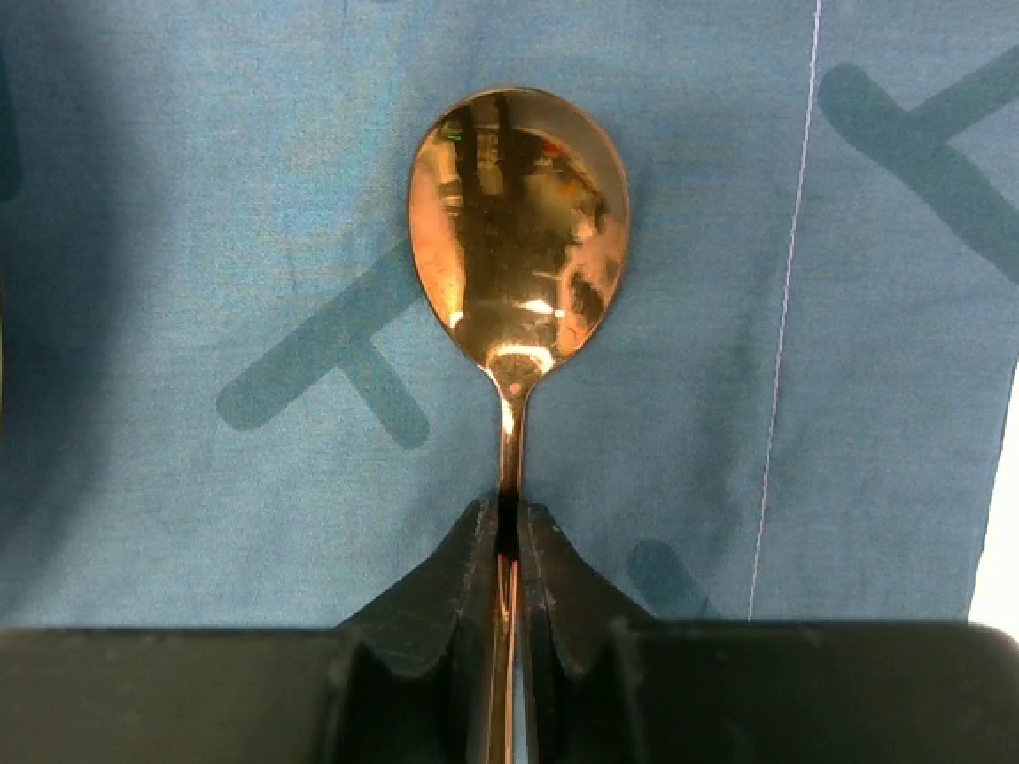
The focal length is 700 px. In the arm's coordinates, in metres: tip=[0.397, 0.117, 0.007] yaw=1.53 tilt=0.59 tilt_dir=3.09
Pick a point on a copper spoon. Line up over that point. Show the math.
Copper spoon: at (516, 227)
Spot straight below the gripper: (506, 515)
Offset right in the image ≈ 0.003 m
Offset up in the image ≈ 0.059 m
Image right, in the arm's axes = (cos(yaw), sin(yaw)) = (cos(1.53), sin(1.53)) = (0.041, 0.999)
Image up, in the arm's axes = (-sin(yaw), cos(yaw)) = (-0.999, 0.041)
Move = offset right · image right + offset up · image up = 0.003 · (0.041, 0.999) + 0.059 · (-0.999, 0.041) = (-0.059, 0.005) m
Goal = tip + move = (0.397, 0.117) + (-0.059, 0.005) = (0.338, 0.122) m
Length of the move = √((-0.059)² + 0.005²) = 0.059 m
Lined up already (within 0.02 m)? 0.059 ≥ 0.02, so no
